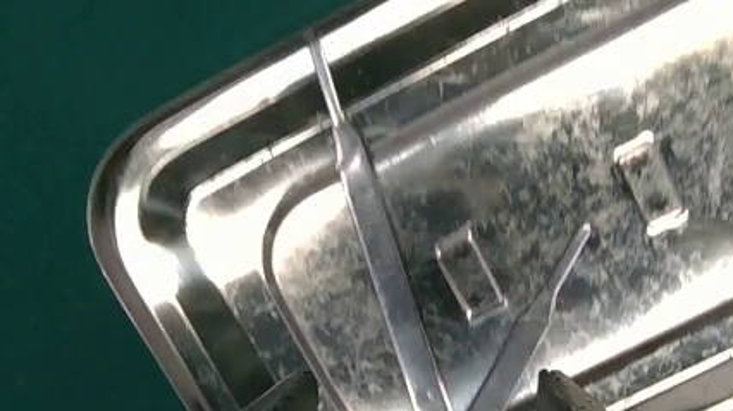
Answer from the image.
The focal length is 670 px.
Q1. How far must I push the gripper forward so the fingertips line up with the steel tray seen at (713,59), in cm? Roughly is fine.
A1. 9 cm

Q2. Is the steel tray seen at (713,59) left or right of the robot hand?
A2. Right

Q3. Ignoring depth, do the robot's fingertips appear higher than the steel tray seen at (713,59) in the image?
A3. No

